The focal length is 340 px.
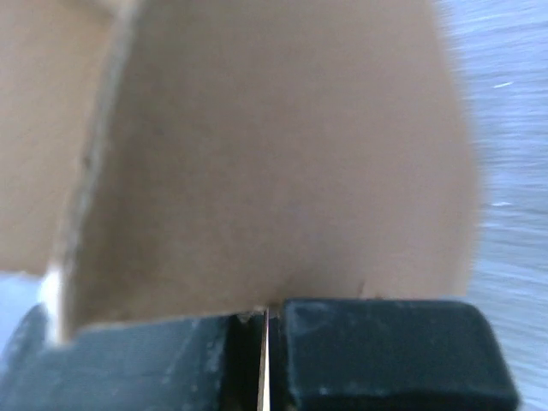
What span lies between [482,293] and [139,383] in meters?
0.178

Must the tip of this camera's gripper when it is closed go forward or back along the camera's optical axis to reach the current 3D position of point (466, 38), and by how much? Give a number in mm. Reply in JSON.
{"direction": "forward", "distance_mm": 41}

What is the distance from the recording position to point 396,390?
29mm

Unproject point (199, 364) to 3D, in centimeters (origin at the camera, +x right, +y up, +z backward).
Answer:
(-0.7, -1.6, -3.3)

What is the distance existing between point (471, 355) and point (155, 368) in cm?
2.9

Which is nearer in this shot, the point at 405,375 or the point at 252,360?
the point at 405,375

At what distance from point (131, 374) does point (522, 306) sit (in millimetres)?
181

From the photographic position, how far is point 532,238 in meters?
0.157

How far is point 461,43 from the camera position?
0.191m

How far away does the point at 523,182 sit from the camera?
16.3 centimetres

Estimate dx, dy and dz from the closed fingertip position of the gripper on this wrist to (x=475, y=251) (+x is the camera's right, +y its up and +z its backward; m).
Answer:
(0.104, -0.005, -0.018)

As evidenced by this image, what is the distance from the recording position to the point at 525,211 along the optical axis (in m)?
0.160

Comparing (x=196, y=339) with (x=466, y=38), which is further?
(x=466, y=38)

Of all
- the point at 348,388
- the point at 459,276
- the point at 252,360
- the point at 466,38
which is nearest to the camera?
the point at 348,388

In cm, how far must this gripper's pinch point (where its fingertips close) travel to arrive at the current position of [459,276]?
9.8

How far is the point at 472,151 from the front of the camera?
0.563 feet

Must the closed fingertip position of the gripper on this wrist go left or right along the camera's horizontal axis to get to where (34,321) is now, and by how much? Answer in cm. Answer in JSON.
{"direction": "left", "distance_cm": 2.2}

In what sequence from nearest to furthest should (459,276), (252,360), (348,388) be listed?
(348,388) → (252,360) → (459,276)

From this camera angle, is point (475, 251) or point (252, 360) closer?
point (252, 360)

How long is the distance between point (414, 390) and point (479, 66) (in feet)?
0.676

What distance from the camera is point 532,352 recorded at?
0.149m

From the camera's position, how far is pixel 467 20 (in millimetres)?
191

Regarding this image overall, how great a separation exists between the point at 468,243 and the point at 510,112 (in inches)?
2.81

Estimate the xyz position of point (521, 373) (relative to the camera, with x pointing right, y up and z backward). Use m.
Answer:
(0.111, -0.076, -0.150)

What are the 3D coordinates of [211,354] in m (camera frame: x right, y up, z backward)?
(-0.007, -0.017, -0.038)

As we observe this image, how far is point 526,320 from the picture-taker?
0.500ft
